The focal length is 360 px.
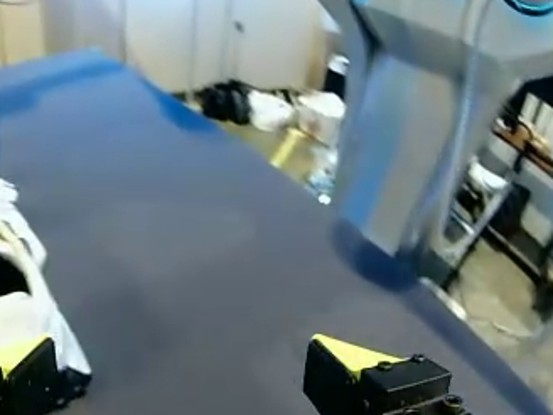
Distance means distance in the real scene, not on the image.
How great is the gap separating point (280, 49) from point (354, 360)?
116.18 inches

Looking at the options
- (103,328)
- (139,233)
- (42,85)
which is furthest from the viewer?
(42,85)

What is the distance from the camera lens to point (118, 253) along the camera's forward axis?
1.183ft

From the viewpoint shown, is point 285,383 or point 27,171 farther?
point 27,171

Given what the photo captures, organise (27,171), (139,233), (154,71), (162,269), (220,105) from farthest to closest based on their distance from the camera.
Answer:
(220,105), (154,71), (27,171), (139,233), (162,269)

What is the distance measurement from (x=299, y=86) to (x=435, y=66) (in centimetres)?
261.8

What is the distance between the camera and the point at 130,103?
67.6 centimetres

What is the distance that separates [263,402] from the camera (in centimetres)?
27.3

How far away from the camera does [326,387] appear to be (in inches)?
3.78

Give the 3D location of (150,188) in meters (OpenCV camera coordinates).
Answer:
(-0.171, -0.027, 0.466)

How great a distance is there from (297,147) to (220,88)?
73.2 cm

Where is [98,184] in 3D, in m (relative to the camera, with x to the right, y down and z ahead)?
(-0.243, -0.032, 0.447)

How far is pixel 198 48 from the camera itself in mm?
2336

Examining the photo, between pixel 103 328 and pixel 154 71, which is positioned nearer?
pixel 103 328

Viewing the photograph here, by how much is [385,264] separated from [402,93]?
374 millimetres

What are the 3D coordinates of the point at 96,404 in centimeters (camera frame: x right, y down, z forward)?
(-13.4, 16.1, 22.8)

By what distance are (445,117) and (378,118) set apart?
14.9cm

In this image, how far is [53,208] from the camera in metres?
0.388

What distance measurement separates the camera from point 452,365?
0.342m

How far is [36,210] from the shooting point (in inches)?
14.80

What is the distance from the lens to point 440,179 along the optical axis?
736 millimetres

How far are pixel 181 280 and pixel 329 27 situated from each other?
2.894m

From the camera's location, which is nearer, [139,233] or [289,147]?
[139,233]
